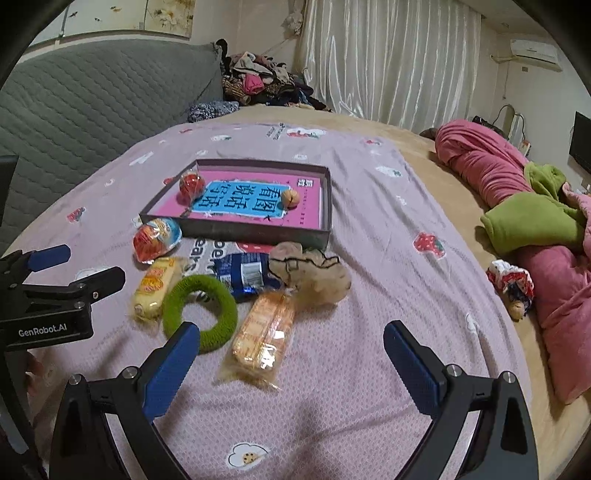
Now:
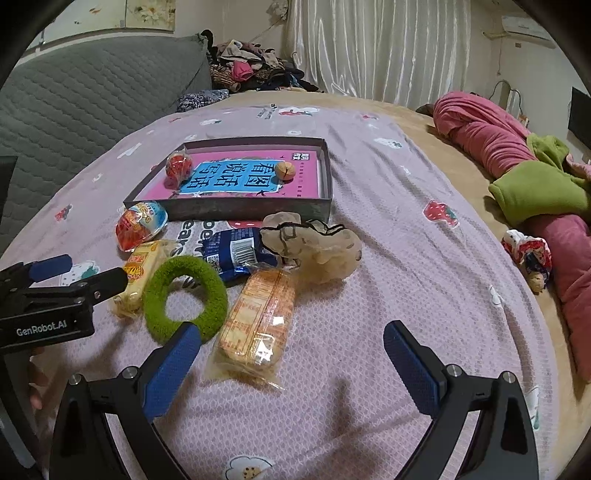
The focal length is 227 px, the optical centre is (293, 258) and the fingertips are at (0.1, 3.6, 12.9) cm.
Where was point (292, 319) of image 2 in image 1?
[290, 334]
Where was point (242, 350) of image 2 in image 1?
[251, 356]
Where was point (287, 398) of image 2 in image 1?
[283, 397]
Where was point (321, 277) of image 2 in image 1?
[317, 301]
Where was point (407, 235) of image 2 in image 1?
[395, 265]
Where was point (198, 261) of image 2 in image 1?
[213, 280]
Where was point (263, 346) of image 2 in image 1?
[267, 354]
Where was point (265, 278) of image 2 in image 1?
[271, 299]
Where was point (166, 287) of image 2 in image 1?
[183, 300]
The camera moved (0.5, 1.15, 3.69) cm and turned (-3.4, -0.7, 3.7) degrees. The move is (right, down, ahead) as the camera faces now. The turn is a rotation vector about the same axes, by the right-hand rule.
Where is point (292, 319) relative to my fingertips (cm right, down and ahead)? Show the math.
In image 1: (290, 334)
Lens distortion: small
Without the rotation = (290, 334) rotated by (3.4, 0.7, -3.7) degrees = (297, 319)
Disparity in x = 297 − 292 = 5 px, too small to triangulate
Depth by eye ≈ 17.2 cm
Right of the camera ≈ -0.1 cm
Down from the camera ≈ 4.8 cm
From the fingertips = (right, down, depth) − fingertips = (-0.1, 4.8, 17.2) − (0.1, 3.6, 12.9) = (-0.2, 1.2, 4.3) cm
If I closed now, would that point be between the fingertips? no
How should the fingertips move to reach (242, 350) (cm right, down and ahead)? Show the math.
In image 1: (251, 356)
Lens distortion: small
Without the rotation = (251, 356) rotated by (3.4, 0.7, -3.7) degrees = (261, 343)
Disparity in x = 261 − 242 = 19 px
Pixels from centre = 261 − 293 = -32 px
Depth = (focal length × move right − pixels from centre × move ahead) / disparity = (227 × 0.5 − (-32) × 3.69) / 19 = (113.5 − (-118.08)) / 19 = 231.58 / 19 = 12.2 cm
Right of the camera ≈ -2.9 cm
Down from the camera ≈ 5.3 cm
From the fingertips = (right, down, depth) − fingertips = (-2.9, 5.3, 12.2) − (0.1, 3.6, 12.9) = (-3.0, 1.7, -0.7) cm
If I closed now, would that point be between the fingertips? maybe
